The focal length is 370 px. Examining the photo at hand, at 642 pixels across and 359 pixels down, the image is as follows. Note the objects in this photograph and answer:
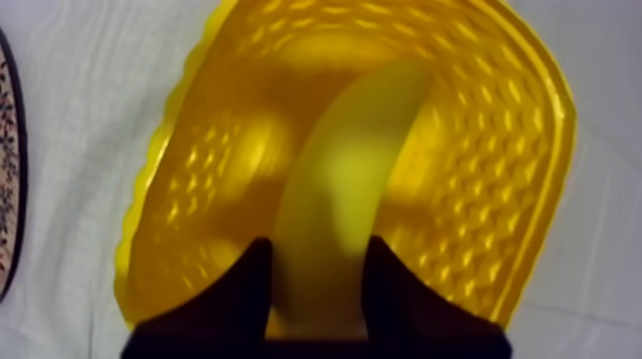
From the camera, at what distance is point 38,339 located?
0.707 ft

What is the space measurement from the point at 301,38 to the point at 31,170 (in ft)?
0.713

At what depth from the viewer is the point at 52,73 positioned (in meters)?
0.206

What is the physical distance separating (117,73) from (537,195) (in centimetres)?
26.7

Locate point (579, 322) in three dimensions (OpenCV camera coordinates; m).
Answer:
(0.248, 0.142, 0.292)

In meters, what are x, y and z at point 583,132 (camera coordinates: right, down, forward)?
(0.225, -0.043, 0.275)

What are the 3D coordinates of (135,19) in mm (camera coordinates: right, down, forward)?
(-136, -111, 213)

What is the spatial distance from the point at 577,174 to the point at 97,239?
38.7 cm

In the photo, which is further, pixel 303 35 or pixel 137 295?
pixel 303 35

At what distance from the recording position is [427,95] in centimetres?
24.1

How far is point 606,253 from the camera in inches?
11.43

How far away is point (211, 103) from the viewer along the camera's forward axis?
0.534 ft

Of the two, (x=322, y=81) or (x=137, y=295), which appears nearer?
(x=137, y=295)

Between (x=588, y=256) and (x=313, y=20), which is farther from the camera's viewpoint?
(x=588, y=256)

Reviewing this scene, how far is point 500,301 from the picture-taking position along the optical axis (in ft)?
0.552

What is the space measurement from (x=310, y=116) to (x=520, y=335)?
25.9cm

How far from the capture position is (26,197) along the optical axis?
0.208m

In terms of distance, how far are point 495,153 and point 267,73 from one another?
143mm

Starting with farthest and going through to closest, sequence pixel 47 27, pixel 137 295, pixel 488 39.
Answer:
pixel 47 27, pixel 488 39, pixel 137 295

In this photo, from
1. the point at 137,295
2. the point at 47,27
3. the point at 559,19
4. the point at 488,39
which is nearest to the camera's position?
the point at 137,295

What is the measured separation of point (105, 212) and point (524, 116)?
0.272m

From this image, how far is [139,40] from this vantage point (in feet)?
0.706

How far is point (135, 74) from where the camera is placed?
217 millimetres
